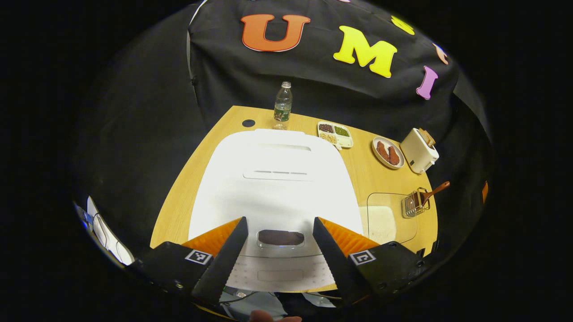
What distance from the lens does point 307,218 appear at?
0.527 feet

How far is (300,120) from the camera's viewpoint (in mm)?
600

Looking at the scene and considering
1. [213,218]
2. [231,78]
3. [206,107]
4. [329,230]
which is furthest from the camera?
[206,107]

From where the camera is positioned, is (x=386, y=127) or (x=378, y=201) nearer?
(x=378, y=201)

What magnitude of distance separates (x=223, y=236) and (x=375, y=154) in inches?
23.72

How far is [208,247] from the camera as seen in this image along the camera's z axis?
0.08 meters

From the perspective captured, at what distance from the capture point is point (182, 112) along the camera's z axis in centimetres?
57.3

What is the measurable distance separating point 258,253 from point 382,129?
936 millimetres

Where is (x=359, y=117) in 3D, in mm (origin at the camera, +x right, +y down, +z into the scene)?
(415, -302, 707)

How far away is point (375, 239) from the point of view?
11.14 inches

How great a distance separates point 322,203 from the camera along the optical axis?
0.576 feet

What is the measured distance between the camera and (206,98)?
2.100 ft

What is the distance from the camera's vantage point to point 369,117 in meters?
0.70

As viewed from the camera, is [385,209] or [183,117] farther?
[183,117]

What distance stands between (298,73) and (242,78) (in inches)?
10.80

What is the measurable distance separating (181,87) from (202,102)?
0.612 feet

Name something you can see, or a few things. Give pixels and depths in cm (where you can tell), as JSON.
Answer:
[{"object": "counter", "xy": [179, 196], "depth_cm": 30.2}, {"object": "wooden table", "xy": [188, 178], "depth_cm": 34.1}, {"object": "bottle", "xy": [283, 105], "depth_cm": 42.8}, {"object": "rice cooker", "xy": [275, 187]}, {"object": "small square black-and-white marker", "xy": [199, 256], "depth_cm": 6.0}]

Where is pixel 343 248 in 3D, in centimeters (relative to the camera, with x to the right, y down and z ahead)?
(4.4, 7.5, 8.6)
